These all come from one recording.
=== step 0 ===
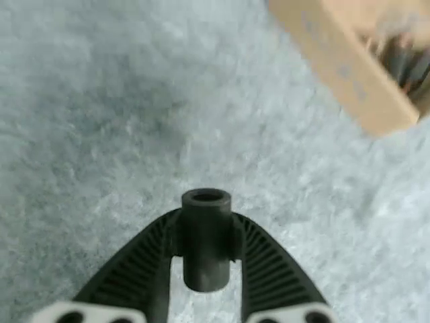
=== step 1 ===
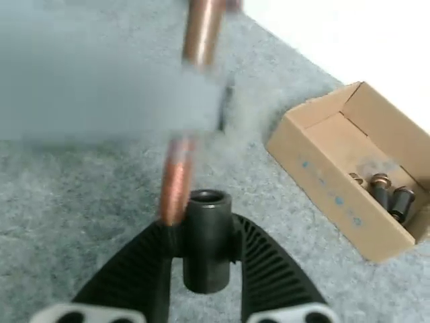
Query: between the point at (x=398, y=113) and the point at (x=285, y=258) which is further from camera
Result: the point at (x=398, y=113)
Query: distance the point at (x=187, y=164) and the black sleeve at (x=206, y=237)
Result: 2.7cm
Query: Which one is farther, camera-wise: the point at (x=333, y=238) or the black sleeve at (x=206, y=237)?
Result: the point at (x=333, y=238)
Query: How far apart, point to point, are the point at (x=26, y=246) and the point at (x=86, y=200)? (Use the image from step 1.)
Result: 4.8cm
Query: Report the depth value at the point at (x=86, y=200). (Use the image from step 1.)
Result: 23.1cm
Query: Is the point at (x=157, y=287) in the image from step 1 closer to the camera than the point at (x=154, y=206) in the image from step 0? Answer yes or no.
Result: yes
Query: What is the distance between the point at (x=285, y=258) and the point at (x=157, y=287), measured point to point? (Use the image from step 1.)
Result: 4.0cm
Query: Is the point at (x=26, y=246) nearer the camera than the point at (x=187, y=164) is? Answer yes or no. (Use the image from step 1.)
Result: no
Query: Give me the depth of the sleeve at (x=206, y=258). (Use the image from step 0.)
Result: 11.3cm
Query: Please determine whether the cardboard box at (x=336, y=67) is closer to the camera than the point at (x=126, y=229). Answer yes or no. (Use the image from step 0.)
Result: no
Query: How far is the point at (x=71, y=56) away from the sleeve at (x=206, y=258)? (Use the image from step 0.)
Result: 19.1cm
